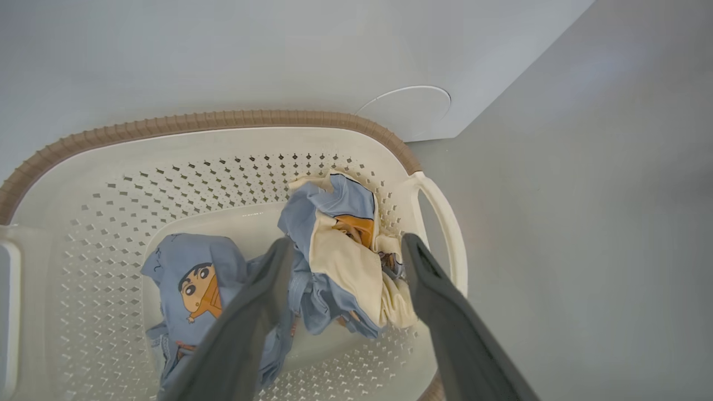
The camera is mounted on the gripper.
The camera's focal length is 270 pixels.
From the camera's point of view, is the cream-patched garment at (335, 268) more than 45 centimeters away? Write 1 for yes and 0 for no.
0

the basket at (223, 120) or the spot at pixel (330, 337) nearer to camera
the basket at (223, 120)

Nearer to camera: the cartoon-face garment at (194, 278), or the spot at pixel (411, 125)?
the cartoon-face garment at (194, 278)

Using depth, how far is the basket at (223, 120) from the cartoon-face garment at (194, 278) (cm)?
approx. 13.1 centimeters

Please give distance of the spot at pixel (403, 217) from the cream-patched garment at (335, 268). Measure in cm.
approx. 6.8 centimeters

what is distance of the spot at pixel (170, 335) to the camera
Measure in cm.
approx. 22.7 centimeters

